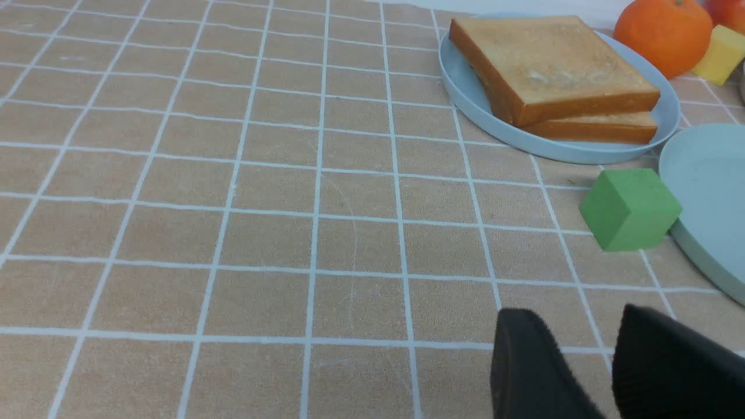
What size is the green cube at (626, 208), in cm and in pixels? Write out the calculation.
Real size ≈ 5.2 cm
Opposite edges: (600, 174), (655, 245)
Apparent size = √((655 - 600)² + (245 - 174)²) = 90 px
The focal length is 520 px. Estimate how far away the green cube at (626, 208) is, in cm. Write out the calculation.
Depth = focal length · real size / apparent size = 520 · 5.2 / 90 = 30.0 cm
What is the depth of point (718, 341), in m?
0.265
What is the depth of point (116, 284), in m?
0.227
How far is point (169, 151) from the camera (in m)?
0.291
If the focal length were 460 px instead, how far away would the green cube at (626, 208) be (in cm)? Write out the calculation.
Depth = focal length · real size / apparent size = 460 · 5.2 / 90 = 26.6 cm
